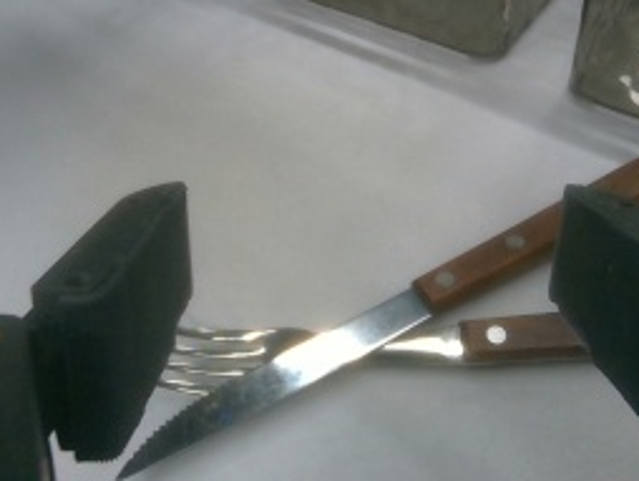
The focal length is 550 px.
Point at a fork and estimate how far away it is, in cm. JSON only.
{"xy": [217, 356], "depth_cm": 18.8}
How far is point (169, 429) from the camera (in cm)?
16.8
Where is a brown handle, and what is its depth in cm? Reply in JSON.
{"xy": [527, 336], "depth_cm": 16.4}
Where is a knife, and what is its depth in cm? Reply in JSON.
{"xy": [504, 255], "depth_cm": 18.1}
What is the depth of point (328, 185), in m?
0.228
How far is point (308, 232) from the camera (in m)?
0.215
